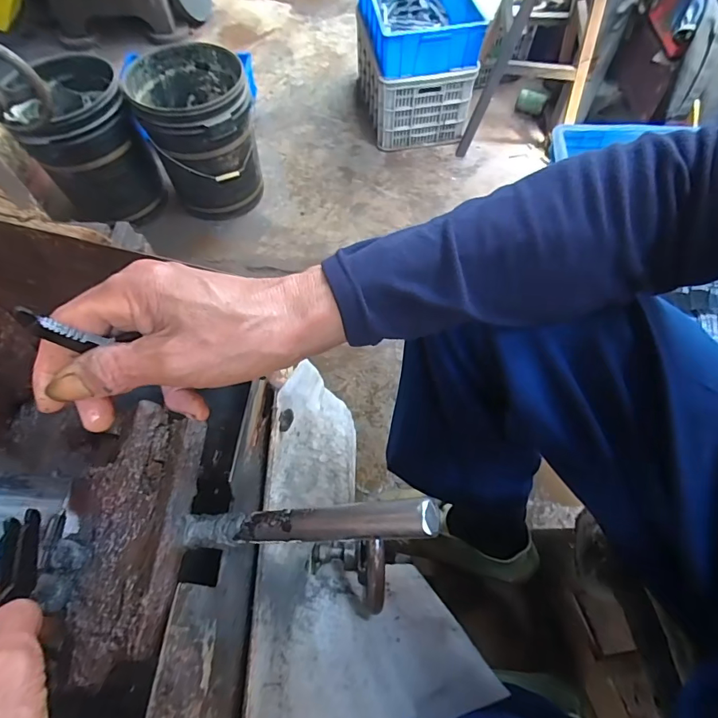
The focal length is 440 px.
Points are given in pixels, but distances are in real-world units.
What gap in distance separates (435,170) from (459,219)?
5.449ft

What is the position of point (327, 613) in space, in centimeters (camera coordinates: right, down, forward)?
(-3.1, 25.4, 43.9)

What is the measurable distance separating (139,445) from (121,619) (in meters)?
0.108

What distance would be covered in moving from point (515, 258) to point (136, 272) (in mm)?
194

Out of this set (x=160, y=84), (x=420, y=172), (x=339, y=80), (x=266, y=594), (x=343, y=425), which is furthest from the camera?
(x=339, y=80)

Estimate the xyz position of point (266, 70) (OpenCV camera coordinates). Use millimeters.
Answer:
(-444, -1385, 2104)

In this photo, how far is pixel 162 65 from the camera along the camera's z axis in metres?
1.462

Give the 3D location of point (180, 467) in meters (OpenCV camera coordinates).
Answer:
(-0.125, 0.076, 0.308)

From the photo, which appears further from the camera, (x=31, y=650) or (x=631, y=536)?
(x=631, y=536)

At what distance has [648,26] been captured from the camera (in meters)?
1.355

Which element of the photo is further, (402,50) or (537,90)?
(537,90)

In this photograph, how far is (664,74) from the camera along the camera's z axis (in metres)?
1.316

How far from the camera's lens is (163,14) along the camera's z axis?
2192mm

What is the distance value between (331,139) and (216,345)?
1.917 metres

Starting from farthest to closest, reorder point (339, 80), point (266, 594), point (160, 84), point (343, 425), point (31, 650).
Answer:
1. point (339, 80)
2. point (160, 84)
3. point (343, 425)
4. point (266, 594)
5. point (31, 650)

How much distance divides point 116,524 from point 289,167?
1.781 metres

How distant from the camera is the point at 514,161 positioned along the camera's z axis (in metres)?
1.776

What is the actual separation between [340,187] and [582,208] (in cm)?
161.4

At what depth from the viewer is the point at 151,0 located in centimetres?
212.7

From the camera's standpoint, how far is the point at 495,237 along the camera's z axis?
238 mm

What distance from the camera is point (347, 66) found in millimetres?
2189

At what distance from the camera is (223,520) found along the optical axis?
29.3 cm

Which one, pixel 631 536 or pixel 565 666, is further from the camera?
pixel 565 666
